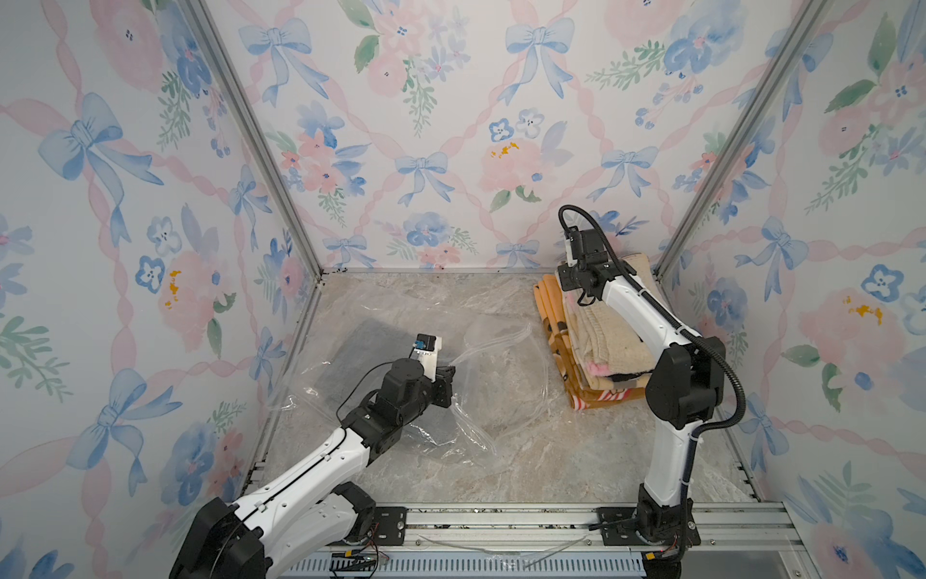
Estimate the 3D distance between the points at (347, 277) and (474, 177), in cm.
54.6
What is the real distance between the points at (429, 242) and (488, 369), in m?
0.468
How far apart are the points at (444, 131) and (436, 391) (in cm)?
65.1
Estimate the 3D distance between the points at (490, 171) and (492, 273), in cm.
35.5
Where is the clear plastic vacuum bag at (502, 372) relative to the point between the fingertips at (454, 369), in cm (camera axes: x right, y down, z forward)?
12.6, 4.0, 18.2
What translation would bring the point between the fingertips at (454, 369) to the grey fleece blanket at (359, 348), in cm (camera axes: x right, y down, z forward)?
-26.8, -2.8, 17.6
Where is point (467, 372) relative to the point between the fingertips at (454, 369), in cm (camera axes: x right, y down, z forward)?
2.9, 1.8, 5.9
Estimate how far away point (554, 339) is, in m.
1.034
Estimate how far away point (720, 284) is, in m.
0.995
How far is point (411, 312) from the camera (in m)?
1.132
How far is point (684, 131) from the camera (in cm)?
91.4
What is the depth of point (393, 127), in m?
0.912
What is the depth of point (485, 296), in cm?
116.8
